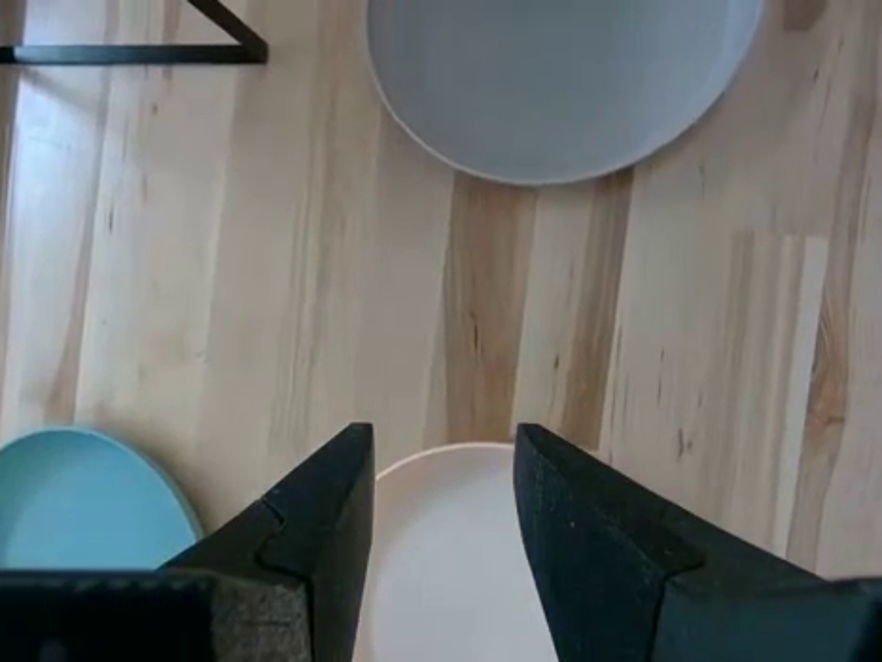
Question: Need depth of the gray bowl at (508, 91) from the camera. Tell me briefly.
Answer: Roughly 316 millimeters.

